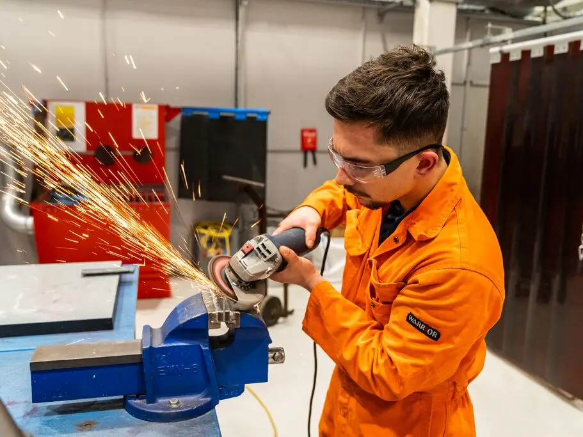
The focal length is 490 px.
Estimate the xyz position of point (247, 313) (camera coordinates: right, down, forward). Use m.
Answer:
(-0.11, 0.24, 1.27)

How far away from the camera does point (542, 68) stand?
124 inches

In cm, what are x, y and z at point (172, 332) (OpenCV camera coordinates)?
(-29, 28, 123)

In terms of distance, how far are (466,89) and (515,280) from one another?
2.84 meters

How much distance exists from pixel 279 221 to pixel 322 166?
0.87 m

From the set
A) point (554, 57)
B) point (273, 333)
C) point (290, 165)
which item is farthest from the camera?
point (290, 165)

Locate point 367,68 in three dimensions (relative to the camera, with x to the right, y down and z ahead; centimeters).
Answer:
(18, -35, 115)

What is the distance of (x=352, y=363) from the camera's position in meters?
1.17

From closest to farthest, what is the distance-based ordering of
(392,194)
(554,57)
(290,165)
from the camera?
(392,194)
(554,57)
(290,165)

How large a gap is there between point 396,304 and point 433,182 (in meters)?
0.33

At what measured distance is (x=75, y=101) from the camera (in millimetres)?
3986

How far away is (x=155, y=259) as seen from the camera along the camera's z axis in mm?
4385

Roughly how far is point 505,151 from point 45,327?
3065 millimetres

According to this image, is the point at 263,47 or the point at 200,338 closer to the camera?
the point at 200,338

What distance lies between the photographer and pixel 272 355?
136 centimetres

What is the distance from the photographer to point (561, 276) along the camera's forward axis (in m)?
3.10

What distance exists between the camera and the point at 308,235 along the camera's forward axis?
4.75 feet

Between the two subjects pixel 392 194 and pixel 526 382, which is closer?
pixel 392 194

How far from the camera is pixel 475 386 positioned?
10.7 feet

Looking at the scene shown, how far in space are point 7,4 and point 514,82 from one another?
13.6 feet

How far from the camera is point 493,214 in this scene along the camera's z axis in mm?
3601

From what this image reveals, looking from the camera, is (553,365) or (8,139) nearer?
(553,365)

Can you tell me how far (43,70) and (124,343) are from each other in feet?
13.1
